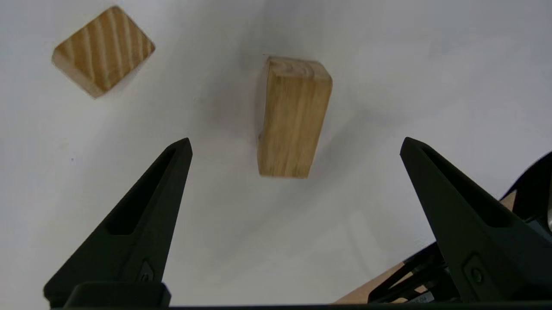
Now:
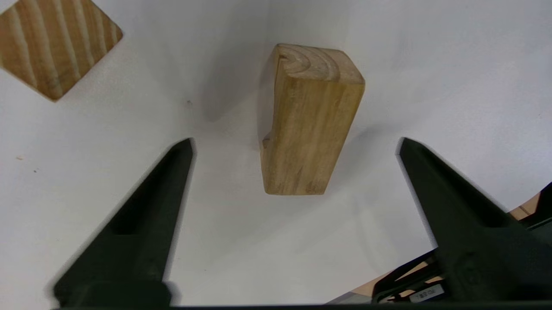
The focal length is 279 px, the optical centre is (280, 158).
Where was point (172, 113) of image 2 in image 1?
[187, 110]
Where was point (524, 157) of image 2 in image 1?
[483, 157]
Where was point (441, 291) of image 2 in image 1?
[432, 298]
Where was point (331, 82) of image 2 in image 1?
[307, 80]
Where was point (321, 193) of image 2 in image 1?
[306, 176]
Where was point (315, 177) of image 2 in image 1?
[299, 160]
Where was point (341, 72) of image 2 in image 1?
[315, 74]
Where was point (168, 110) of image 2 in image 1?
[184, 107]
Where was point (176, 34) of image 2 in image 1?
[194, 48]
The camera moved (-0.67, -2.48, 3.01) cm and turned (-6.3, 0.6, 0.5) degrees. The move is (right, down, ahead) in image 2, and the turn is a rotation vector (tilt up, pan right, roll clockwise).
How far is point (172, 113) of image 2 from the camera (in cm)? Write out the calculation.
Same point in image 1: (187, 110)
Lens distortion: small
Without the rotation = (187, 110) rotated by (6.3, -0.6, -0.5) degrees = (181, 78)
Parallax in y = 78 - 113 = -35 px
Pixels from centre = 78 - 158 = -80 px
Depth = (focal length * move down - pixels from centre * move ahead) / parallax = (279 * (-2.48) - (-80) * 3.01) / (-35) = (-691.92 - (-240.8)) / (-35) = -451.12 / (-35) = 12.9 cm
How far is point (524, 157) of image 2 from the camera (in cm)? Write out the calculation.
Same point in image 1: (483, 157)
Lens distortion: small
Without the rotation = (483, 157) rotated by (6.3, -0.6, -0.5) degrees = (480, 125)
Parallax in x = 480 - 524 = -44 px
Pixels from centre = 480 - 280 = 200 px
Depth = (focal length * move right - pixels from centre * move ahead) / parallax = (279 * (-0.67) - 200 * 3.01) / (-44) = (-186.93 - 602) / (-44) = -788.93 / (-44) = 17.9 cm
